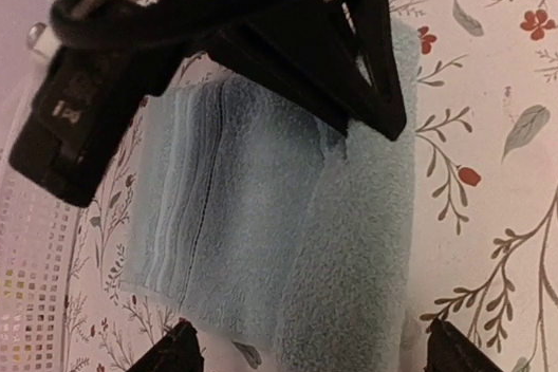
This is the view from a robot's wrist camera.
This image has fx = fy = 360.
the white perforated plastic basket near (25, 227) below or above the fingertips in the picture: above
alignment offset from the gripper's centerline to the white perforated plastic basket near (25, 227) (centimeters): left: 26.9, down: 8.2
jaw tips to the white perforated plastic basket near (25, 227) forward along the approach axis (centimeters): 14.3
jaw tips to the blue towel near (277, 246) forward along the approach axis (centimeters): 7.9
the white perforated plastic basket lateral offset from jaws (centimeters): left: 26.9
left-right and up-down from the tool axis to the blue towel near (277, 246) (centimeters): left: 1.9, down: 2.9
